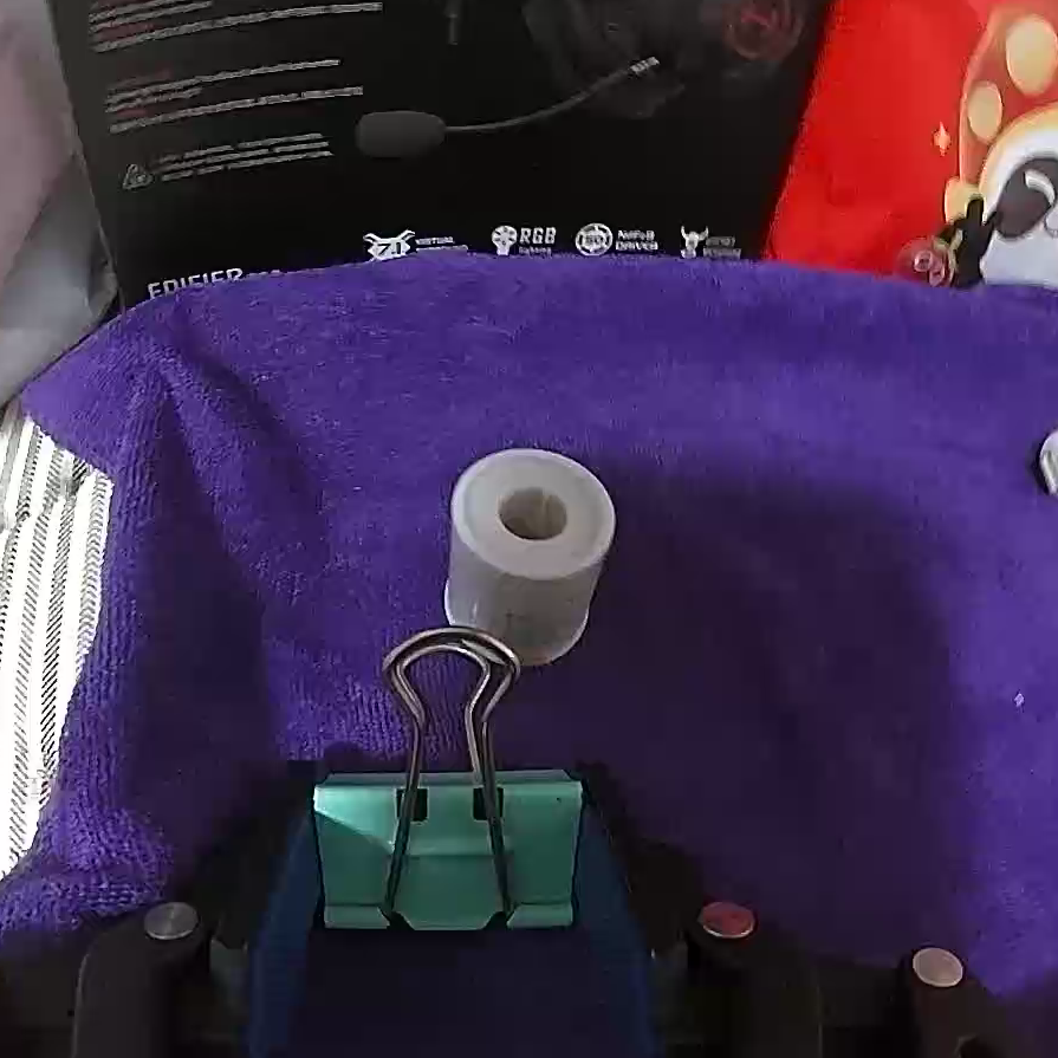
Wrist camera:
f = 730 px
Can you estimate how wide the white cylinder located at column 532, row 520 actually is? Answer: Approx. 1.0 in
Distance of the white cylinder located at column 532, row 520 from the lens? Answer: Approx. 5.1 in
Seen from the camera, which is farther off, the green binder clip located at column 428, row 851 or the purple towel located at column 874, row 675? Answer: The purple towel
